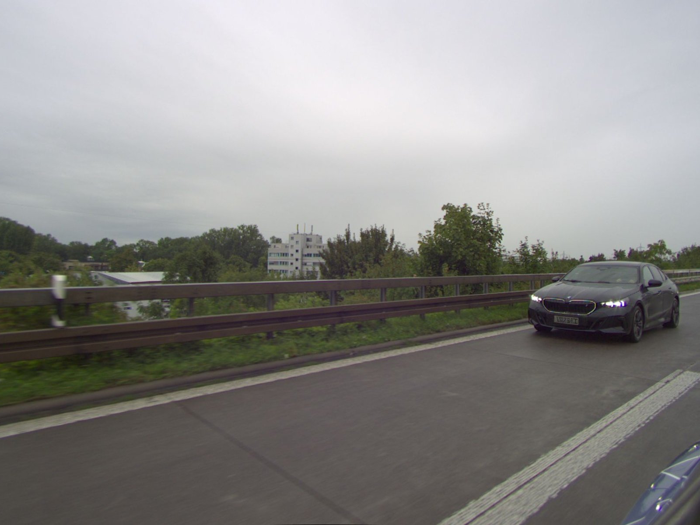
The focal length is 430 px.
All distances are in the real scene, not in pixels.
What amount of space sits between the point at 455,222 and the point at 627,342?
10639 mm

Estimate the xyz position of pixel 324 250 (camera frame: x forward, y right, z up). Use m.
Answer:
(24.77, -1.47, 0.64)

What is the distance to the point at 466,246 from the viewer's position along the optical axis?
60.1 ft

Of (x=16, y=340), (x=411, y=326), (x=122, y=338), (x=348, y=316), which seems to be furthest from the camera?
(x=122, y=338)

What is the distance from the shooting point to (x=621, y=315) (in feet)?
27.0

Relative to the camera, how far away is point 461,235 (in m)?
18.0

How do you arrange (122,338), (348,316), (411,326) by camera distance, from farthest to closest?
(122,338)
(411,326)
(348,316)

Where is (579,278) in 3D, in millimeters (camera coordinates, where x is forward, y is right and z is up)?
(10057, 5156, -354)

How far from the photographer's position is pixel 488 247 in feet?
62.3

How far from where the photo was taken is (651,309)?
8.93 m

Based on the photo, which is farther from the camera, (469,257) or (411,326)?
(469,257)

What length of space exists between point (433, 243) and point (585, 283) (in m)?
9.40

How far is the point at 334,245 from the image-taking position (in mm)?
24458

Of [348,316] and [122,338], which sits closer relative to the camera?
[348,316]

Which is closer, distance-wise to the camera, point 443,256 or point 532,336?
point 532,336

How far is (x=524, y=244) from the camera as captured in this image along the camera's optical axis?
24492 millimetres

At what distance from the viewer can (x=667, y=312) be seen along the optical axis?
393 inches

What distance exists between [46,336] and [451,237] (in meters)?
17.0

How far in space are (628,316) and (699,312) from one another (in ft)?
23.5

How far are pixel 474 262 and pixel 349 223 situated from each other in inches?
369

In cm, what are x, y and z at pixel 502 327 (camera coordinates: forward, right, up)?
(994, 341, -141)

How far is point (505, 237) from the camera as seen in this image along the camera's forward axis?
19.9m

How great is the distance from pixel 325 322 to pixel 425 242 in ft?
40.1
